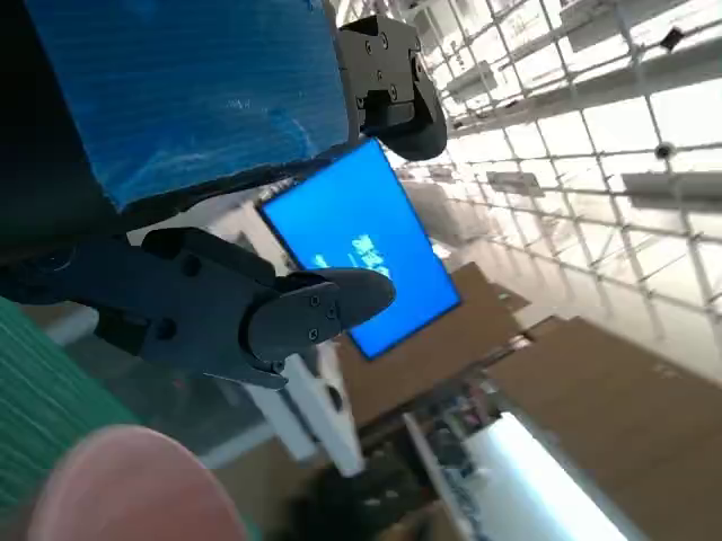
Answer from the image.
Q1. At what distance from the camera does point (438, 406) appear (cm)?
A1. It's about 346.1 centimetres away.

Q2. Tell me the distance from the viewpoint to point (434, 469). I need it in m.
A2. 3.013 metres, roughly.

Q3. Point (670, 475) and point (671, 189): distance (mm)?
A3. 1854 millimetres

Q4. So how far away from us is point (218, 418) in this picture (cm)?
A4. Point (218, 418) sits about 150.9 centimetres away.

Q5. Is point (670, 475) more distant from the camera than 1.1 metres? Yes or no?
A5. yes

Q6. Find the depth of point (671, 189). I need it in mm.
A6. That's 2949 millimetres.

